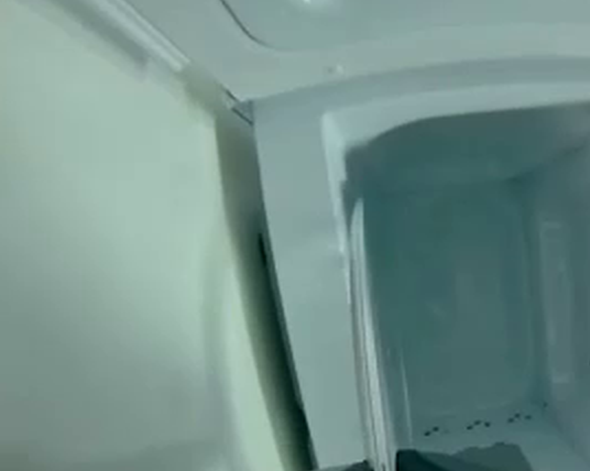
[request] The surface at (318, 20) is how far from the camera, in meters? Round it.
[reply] 0.10 meters.
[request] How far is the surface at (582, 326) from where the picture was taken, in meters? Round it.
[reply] 0.24 meters.
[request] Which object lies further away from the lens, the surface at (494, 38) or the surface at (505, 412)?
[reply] The surface at (505, 412).
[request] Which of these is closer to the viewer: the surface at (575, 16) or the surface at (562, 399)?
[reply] The surface at (575, 16).
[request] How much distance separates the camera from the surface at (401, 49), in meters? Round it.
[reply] 0.11 meters.
